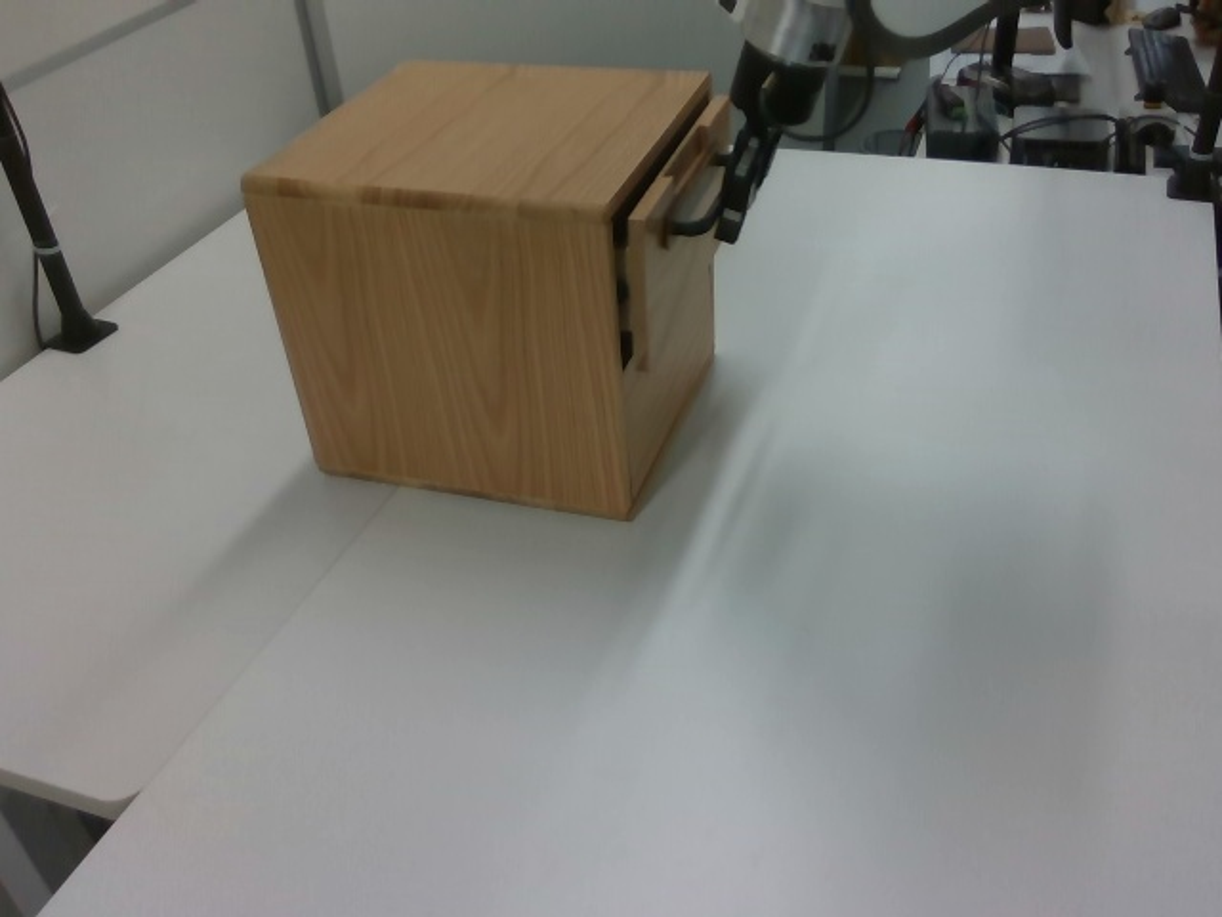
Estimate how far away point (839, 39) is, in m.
0.939
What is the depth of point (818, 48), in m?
0.934
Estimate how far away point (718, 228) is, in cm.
106.9
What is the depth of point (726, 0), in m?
0.990
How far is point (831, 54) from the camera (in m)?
0.933
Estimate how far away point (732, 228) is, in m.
1.065
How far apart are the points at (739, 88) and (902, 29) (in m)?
0.189
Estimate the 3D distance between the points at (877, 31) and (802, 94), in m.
0.137
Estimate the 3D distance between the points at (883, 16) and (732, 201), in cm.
24.5
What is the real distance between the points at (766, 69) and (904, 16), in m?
0.165
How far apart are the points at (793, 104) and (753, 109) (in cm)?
3.3
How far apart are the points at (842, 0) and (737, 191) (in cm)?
17.5
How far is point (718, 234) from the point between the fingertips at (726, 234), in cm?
1.0
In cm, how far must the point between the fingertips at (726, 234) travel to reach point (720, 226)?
2.0
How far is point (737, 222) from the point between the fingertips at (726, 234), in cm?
2.1
